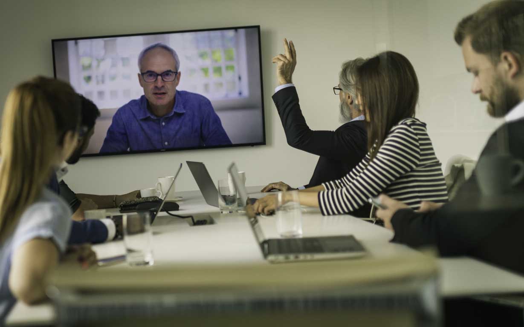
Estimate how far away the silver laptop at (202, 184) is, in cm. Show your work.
Edge pixels: (194, 161), (217, 207)
Actual span ≈ 23.9 cm
Span in the image = √((217 − 194)² + (207 − 161)²) = 51 px
Focal length ≈ 510 px
Depth = focal length × actual span / span in the image = 510 × 23.9 / 51 = 239.0 cm
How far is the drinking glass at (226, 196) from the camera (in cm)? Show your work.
Edge pixels: (225, 179), (227, 213)
Actual span ≈ 14.8 cm
Span in the image = √((227 − 225)² + (213 − 179)²) = 34 px
Depth = focal length × actual span / span in the image = 510 × 14.8 / 34 = 222.0 cm
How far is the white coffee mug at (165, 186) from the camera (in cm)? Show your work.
Edge pixels: (168, 176), (168, 198)
Actual span ≈ 12.6 cm
Span in the image = 198 − 176 = 22 px
Depth = focal length × actual span / span in the image = 510 × 12.6 / 22 = 292.1 cm
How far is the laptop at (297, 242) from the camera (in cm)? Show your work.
Edge pixels: (228, 169), (366, 254)
Actual span ≈ 41.1 cm
Span in the image = √((366 − 228)² + (254 − 169)²) = 162 px
Depth = focal length × actual span / span in the image = 510 × 41.1 / 162 = 129.4 cm
